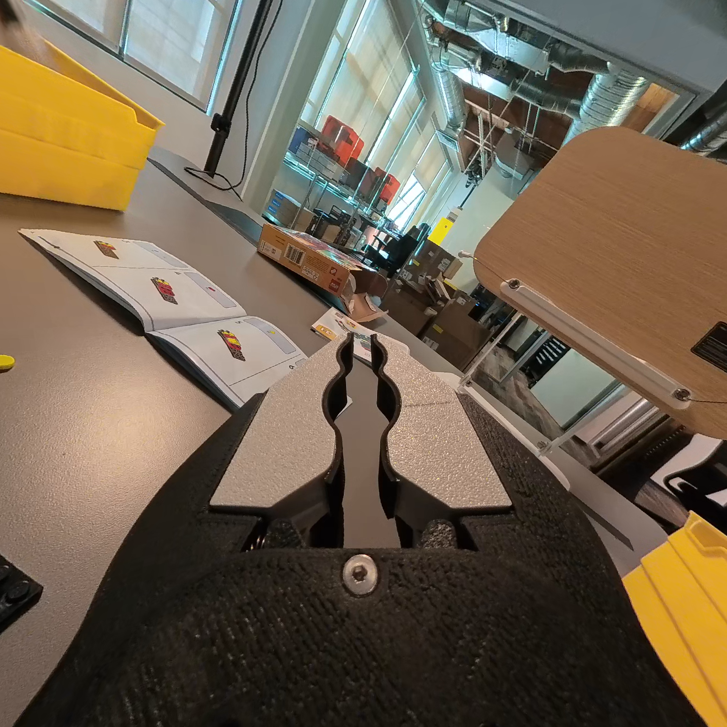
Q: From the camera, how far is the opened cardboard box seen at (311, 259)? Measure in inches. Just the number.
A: 17.9
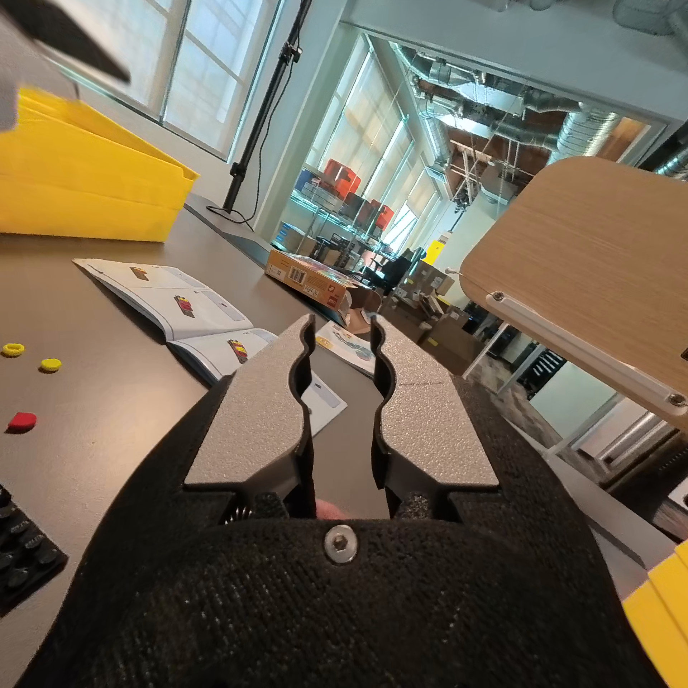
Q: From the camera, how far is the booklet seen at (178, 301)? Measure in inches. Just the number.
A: 10.8
